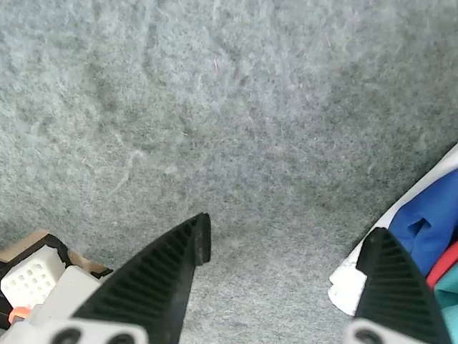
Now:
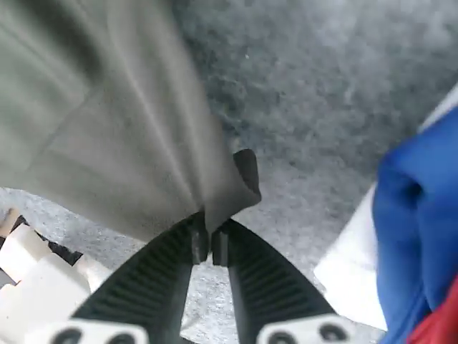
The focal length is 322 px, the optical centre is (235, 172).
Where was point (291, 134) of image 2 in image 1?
[327, 186]
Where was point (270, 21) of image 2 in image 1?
[334, 121]
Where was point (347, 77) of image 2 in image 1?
[370, 158]
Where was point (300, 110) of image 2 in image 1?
[337, 173]
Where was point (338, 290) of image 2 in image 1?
[344, 292]
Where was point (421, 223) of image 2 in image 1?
[417, 244]
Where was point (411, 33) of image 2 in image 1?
[408, 140]
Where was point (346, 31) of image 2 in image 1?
[375, 134]
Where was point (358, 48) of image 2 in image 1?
[379, 143]
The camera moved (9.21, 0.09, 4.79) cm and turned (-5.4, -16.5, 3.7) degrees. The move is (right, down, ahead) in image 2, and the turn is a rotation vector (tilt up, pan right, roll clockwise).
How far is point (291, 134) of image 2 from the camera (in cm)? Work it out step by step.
Same point in image 1: (327, 186)
Lens distortion: small
Corrected for the turn = (327, 186) rotated by (5.4, 16.5, -3.7) degrees = (440, 145)
Disparity in x = 440 − 291 = 149 px
Pixels from centre = 440 − 235 = 205 px
Depth = (focal length × move right − pixels from centre × move ahead) / disparity = (322 × 9.21 − 205 × 4.79) / 149 = (2965.62 − 981.95) / 149 = 1983.67 / 149 = 13.3 cm
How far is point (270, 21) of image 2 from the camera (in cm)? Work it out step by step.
Same point in image 1: (334, 121)
Lens distortion: small
Corrected for the turn = (334, 121) rotated by (5.4, 16.5, -3.7) degrees = (447, 68)
Disparity in x = 447 − 270 = 177 px
Pixels from centre = 447 − 235 = 212 px
Depth = (focal length × move right − pixels from centre × move ahead) / disparity = (322 × 9.21 − 212 × 4.79) / 177 = (2965.62 − 1015.48) / 177 = 1950.14 / 177 = 11.0 cm
